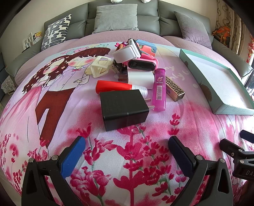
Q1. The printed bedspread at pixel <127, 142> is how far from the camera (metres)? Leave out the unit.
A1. 0.103

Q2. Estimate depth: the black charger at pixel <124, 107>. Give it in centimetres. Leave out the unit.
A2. 10.3

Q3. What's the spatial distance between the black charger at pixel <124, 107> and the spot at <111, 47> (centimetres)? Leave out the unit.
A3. 28.9

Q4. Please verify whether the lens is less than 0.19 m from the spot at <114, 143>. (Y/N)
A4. Y

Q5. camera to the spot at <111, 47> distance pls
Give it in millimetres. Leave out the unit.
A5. 290

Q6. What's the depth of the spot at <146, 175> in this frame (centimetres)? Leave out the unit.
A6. 7.9

